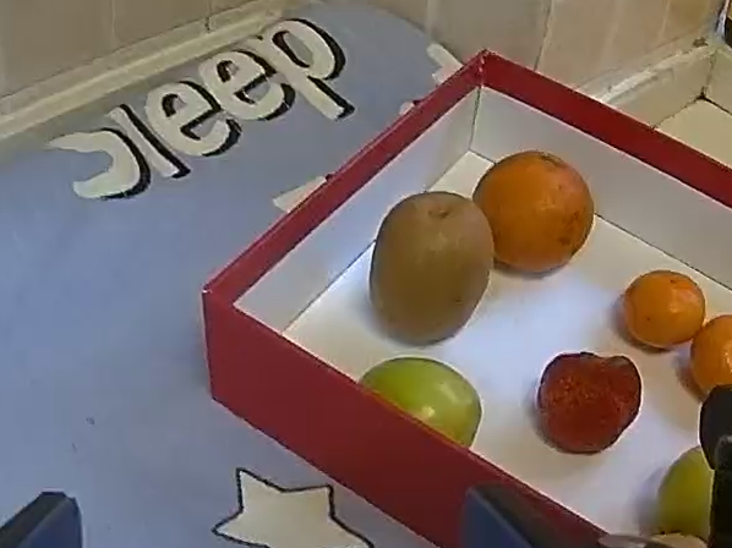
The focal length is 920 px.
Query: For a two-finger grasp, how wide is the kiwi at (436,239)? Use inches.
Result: 2.0
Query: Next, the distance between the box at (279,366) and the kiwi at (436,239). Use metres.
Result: 0.086
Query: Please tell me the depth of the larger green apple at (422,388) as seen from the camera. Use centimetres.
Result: 34.1
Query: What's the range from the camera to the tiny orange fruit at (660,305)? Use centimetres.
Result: 39.4
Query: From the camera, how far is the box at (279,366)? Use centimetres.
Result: 34.1
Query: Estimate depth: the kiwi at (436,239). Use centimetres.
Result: 37.0
